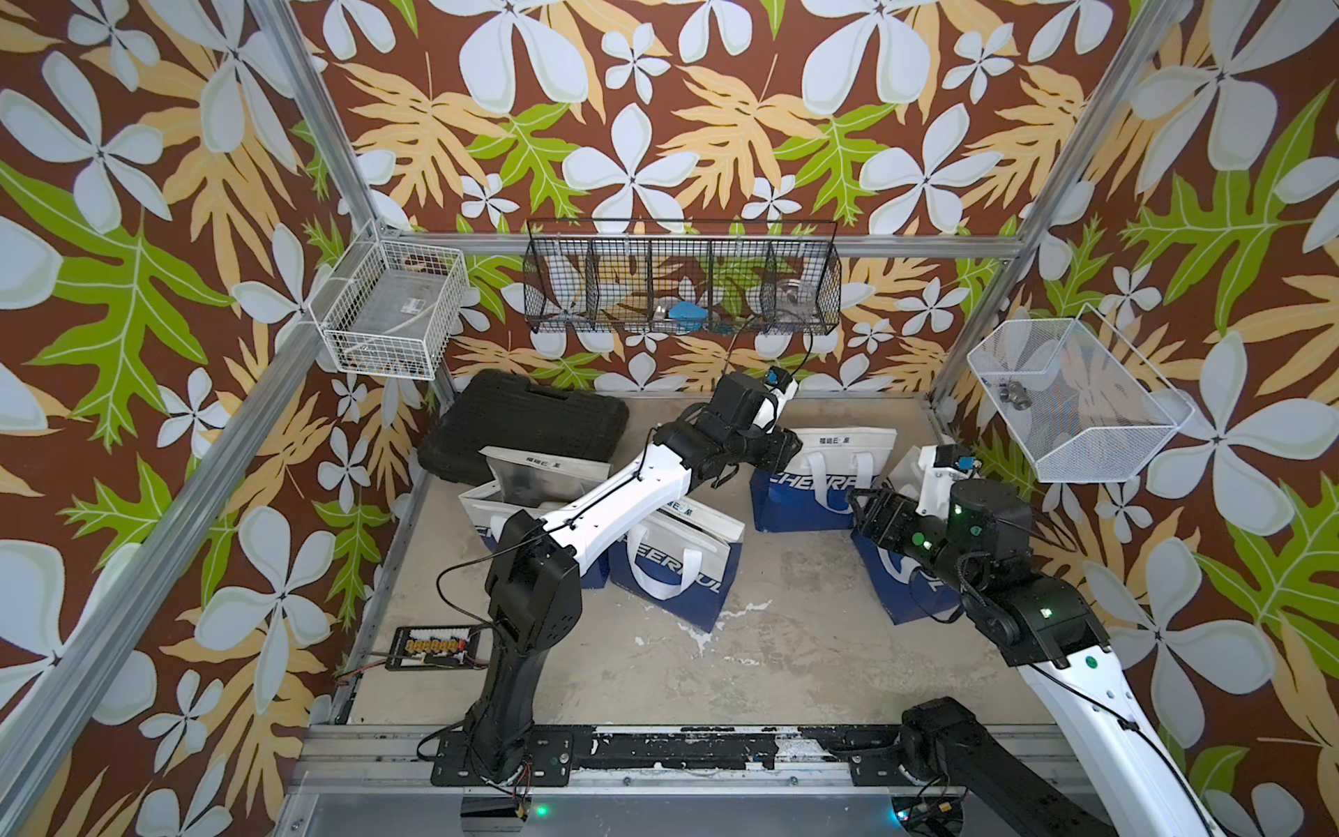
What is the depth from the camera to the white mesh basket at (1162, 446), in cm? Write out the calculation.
Edge pixels: (1130, 481), (1193, 411)
True size: about 12.7 cm
Size in pixels = sqrt((1193 - 1130)^2 + (481 - 411)^2) = 94 px
Focal length: about 510 px
Distance from the camera = focal length * true size / size in pixels = 510 * 12.7 / 94 = 68.9 cm
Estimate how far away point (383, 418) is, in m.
0.996
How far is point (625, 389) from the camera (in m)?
1.277
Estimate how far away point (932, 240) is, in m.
0.953
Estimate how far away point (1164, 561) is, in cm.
68.9
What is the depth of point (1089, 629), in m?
0.455
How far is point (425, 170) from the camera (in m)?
0.864
